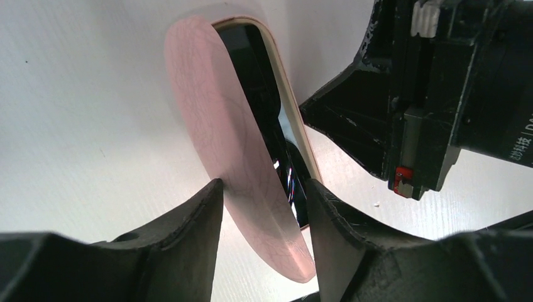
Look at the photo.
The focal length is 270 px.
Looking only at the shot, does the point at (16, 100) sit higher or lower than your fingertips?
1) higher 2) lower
1
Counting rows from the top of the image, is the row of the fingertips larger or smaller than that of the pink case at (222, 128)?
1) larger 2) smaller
1
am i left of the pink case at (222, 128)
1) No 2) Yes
1
